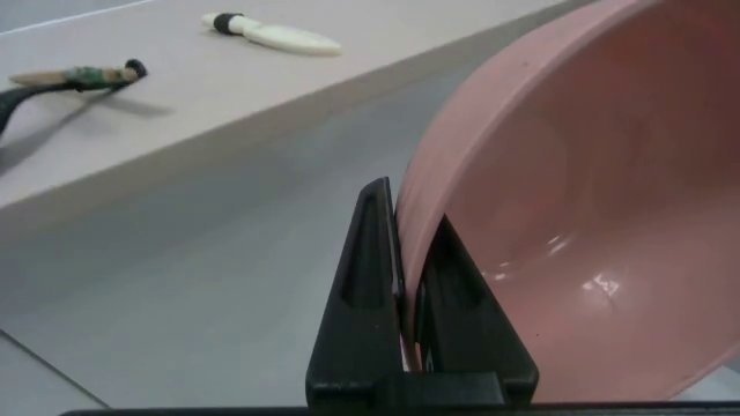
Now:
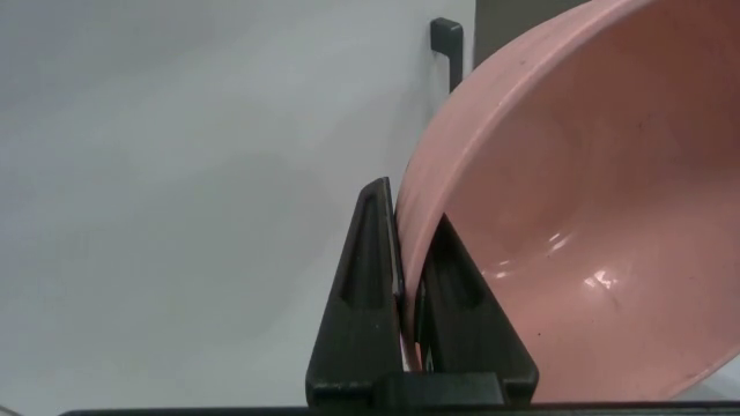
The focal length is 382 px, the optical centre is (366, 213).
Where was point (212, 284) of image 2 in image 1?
[298, 339]
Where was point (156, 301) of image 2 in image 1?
[261, 353]
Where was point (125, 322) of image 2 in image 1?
[238, 369]
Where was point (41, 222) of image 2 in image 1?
[209, 305]
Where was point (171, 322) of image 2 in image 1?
[266, 368]
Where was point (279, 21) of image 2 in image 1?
[370, 166]
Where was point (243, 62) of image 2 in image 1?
[345, 194]
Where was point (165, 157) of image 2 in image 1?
[288, 257]
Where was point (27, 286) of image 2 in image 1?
[190, 347]
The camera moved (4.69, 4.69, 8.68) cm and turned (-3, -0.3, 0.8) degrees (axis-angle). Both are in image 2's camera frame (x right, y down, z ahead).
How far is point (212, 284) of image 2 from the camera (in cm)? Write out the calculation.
Match in image 1: (298, 339)
Lens distortion: small
Without the rotation = (298, 339) rotated by (3, 0.3, -0.8) degrees = (303, 318)
Shift in x = 303 − 212 = 91 px
Pixels from centre = 303 − 366 = -63 px
Depth = (focal length × move right − pixels from centre × move ahead) ÷ shift = (382 × 4.69 − (-63) × 8.68) ÷ 91 = (1791.58 − (-546.84)) ÷ 91 = 2338.42 ÷ 91 = 25.7 cm
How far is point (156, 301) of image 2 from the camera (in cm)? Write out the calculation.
Match in image 1: (261, 353)
Lens distortion: small
Without the rotation = (261, 353) rotated by (3, 0.3, -0.8) degrees = (267, 332)
Shift in x = 267 − 156 = 111 px
Pixels from centre = 267 − 366 = -99 px
Depth = (focal length × move right − pixels from centre × move ahead) ÷ shift = (382 × 4.69 − (-99) × 8.68) ÷ 111 = (1791.58 − (-859.32)) ÷ 111 = 2650.9 ÷ 111 = 23.9 cm
